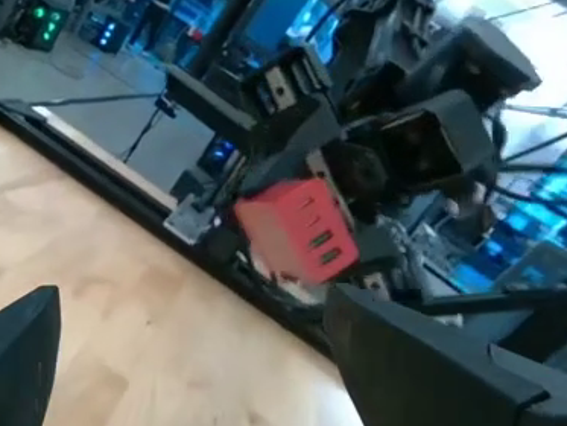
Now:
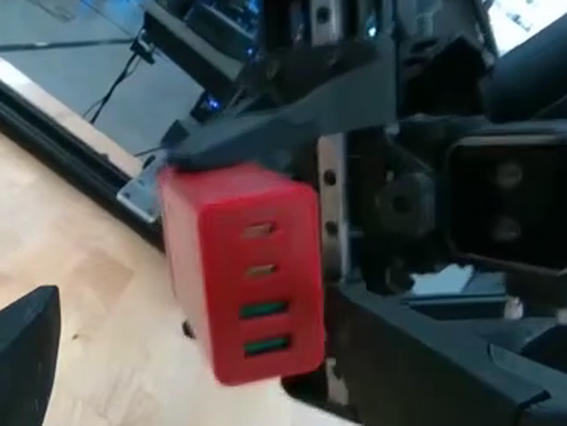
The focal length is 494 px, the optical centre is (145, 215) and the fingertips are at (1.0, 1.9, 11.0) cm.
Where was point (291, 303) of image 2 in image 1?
[333, 234]
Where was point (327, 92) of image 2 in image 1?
[302, 131]
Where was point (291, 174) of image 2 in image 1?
[300, 178]
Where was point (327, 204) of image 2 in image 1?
[327, 188]
